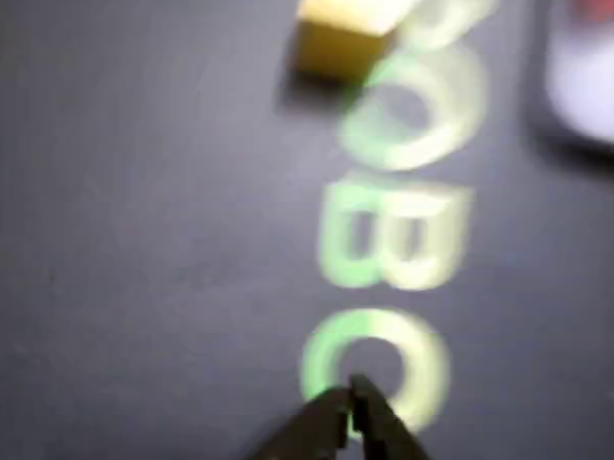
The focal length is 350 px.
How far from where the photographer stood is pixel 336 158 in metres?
0.116

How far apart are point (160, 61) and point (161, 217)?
0.159 feet

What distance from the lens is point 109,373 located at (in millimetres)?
100

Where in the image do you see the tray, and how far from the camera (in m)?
[589, 82], 0.134 m

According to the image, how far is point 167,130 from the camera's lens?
0.108m

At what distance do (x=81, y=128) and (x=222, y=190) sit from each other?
4.4 cm

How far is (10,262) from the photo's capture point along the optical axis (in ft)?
0.320

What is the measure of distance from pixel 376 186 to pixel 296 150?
1.13 inches

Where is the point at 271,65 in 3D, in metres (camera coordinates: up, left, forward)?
(0.053, 0.012, 0.116)

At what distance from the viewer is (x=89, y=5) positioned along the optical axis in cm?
10.8

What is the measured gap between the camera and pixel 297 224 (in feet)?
0.368

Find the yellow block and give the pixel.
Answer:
(343, 35)

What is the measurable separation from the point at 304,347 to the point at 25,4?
0.133 meters

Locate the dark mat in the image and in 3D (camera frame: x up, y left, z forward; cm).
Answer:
(129,245), at (-0.5, 5.2, 10.3)

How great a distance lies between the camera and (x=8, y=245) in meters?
0.098

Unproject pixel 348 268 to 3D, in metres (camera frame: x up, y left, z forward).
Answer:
(-0.012, -0.013, 0.113)

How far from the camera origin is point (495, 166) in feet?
0.416
